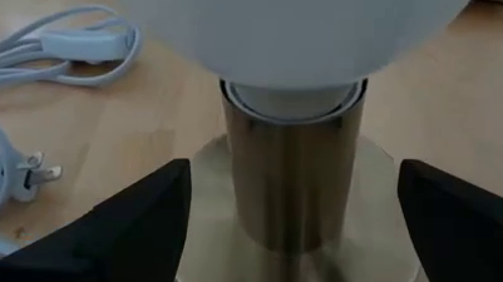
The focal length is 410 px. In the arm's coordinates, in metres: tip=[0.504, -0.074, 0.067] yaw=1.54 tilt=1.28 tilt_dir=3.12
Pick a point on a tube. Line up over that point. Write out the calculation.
Tube: at (291, 191)
Where the gripper would land: (293, 177)
Offset right in the image ≈ -0.001 m
Offset up in the image ≈ -0.001 m
Image right, in the arm's axes = (cos(yaw), sin(yaw)) = (cos(1.54), sin(1.54)) = (0.031, 1.000)
Image up, in the arm's axes = (-sin(yaw), cos(yaw)) = (-1.000, 0.031)
Move = offset right × image right + offset up × image up = -0.001 × (0.031, 1.000) + (-0.001) × (-1.000, 0.031) = (0.001, -0.001) m
Target = tip + move = (0.504, -0.074) + (0.001, -0.001) = (0.505, -0.075) m
Distance to move = √(0.001² + (-0.001)²) = 0.001 m
Lined up to begin with (within 0.02 m)? 0.001 < 0.02, so yes
